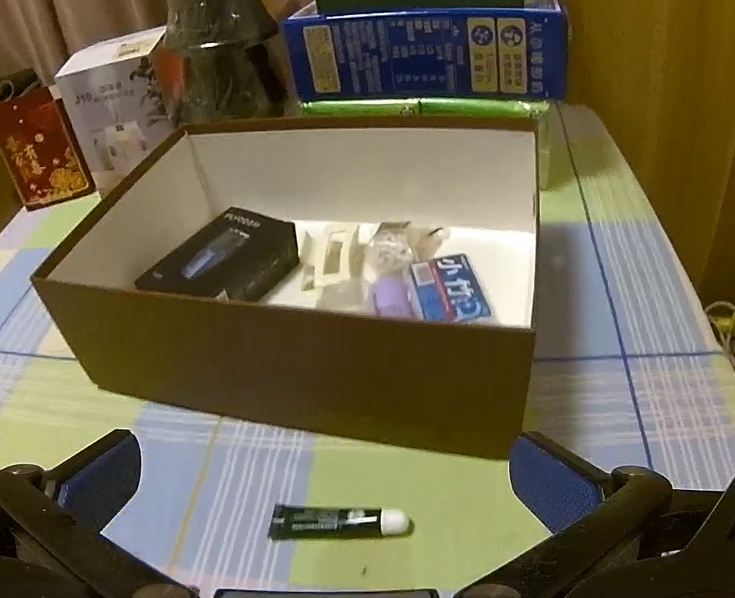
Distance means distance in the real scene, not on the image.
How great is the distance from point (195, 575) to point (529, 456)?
0.264 m

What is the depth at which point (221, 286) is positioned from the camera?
445 millimetres

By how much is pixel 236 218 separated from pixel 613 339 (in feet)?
1.134

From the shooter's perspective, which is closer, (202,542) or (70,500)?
(70,500)

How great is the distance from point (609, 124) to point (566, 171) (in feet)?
0.738

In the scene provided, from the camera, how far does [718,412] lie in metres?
0.345

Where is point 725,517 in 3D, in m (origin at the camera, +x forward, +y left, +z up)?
(0.068, -0.054, -0.032)

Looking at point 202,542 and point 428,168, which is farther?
point 428,168

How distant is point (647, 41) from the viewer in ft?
2.146

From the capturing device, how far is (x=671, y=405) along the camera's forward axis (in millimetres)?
357

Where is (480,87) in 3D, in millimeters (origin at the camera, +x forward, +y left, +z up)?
(524, -113, 208)

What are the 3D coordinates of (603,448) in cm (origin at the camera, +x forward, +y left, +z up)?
(34.1, -15.7, -9.8)

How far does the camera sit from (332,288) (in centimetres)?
45.6

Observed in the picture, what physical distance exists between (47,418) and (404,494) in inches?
11.78

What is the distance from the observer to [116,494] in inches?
4.20

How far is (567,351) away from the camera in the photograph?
409 mm

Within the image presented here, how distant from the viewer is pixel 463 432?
0.337 meters

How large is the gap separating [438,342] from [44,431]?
0.333m

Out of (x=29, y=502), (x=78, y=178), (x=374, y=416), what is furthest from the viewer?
(x=78, y=178)

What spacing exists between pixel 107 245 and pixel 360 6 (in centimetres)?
32.8

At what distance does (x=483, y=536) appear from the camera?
1.012 feet

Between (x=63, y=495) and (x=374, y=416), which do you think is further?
(x=374, y=416)

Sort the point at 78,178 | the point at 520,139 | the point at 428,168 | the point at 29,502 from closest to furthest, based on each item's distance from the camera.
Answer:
the point at 29,502 → the point at 520,139 → the point at 428,168 → the point at 78,178
